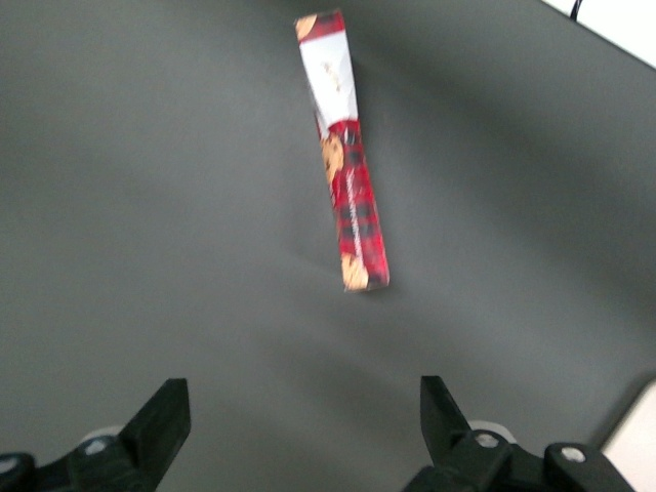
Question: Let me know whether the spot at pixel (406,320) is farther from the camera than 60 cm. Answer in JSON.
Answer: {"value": false}

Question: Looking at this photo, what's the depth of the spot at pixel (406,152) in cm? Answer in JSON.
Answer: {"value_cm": 41.6}

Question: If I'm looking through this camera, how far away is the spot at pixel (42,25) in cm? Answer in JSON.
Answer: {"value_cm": 43.6}

